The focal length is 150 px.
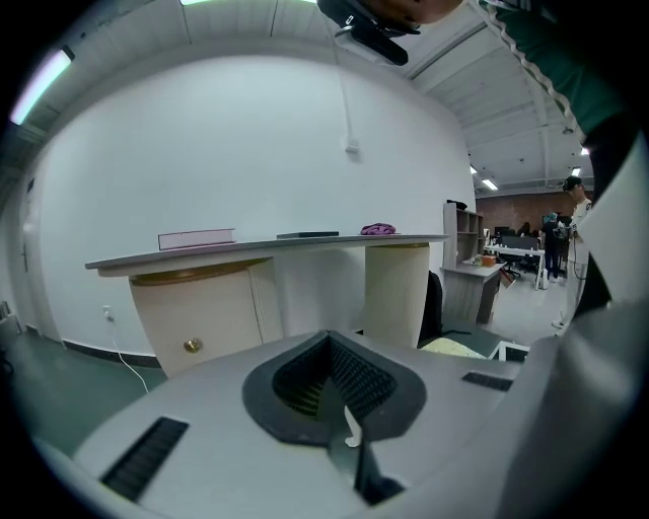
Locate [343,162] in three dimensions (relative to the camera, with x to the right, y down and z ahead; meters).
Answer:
(0.114, -0.569, 0.818)

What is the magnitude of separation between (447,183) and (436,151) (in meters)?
0.330

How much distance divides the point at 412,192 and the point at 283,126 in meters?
0.977

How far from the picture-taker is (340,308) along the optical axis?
3.055 feet

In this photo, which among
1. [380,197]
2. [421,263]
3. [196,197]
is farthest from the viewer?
[380,197]

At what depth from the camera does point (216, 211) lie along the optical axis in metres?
0.650

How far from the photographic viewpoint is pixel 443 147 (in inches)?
43.89

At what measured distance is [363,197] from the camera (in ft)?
2.901

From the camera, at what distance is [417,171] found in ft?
3.316

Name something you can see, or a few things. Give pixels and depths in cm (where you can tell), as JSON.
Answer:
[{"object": "white counter", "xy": [265, 243]}, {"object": "white wall", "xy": [254, 142], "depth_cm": 65.4}]

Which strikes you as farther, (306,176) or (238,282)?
(306,176)

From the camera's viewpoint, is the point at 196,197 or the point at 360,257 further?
the point at 360,257

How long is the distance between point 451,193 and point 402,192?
760 millimetres

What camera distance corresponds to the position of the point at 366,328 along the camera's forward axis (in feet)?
2.197

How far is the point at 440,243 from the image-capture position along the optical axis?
1.196m

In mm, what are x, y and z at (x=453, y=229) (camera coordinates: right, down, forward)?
(1133, -254, 1094)

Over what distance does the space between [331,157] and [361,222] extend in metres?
0.424

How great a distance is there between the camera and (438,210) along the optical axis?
1134 mm
